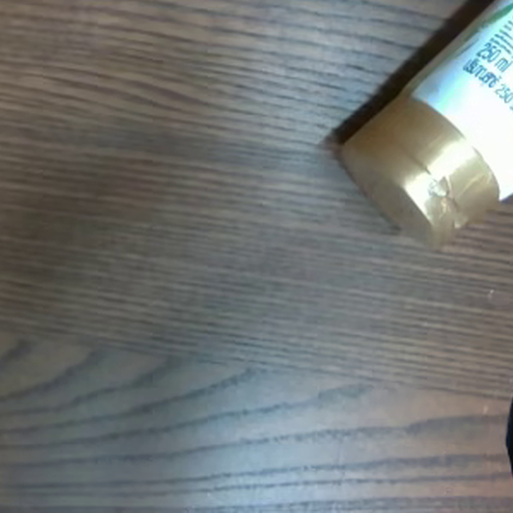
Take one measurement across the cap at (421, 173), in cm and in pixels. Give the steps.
True span ≈ 4.5 cm
Endpoints: (375, 117), (464, 224)
Span in pixels = sqrt((464 - 375)^2 + (224 - 117)^2) = 139 px
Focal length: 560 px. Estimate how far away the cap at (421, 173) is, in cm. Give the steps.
Depth = focal length * true span / span in pixels = 560 * 4.5 / 139 = 18.1 cm
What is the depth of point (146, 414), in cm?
23.6
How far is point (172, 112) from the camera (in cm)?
21.6
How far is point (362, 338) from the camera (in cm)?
22.8
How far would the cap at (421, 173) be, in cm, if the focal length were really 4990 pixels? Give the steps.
Depth = focal length * true span / span in pixels = 4990 * 4.5 / 139 = 161.5 cm
